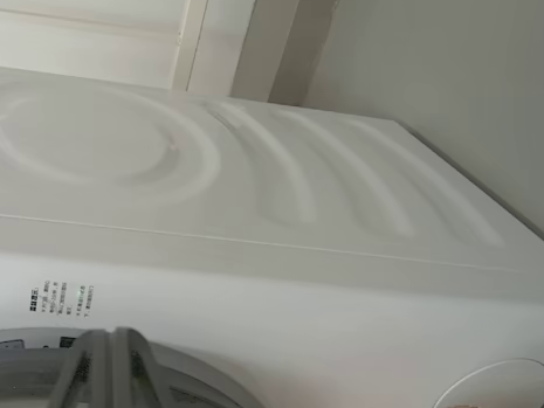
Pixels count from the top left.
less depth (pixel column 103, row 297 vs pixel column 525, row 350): pixel column 103, row 297
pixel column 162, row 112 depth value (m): 0.69
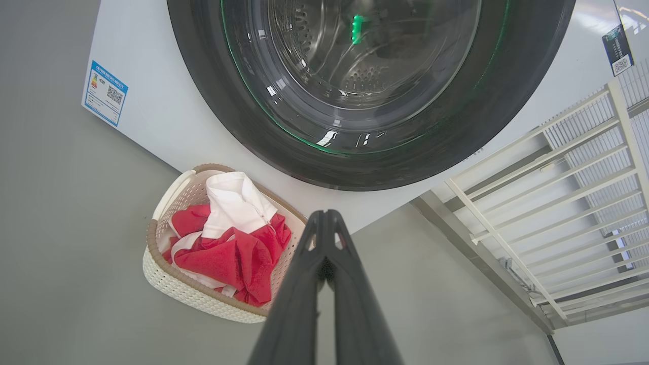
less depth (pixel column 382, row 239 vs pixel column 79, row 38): pixel column 79, row 38
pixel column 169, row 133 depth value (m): 0.47
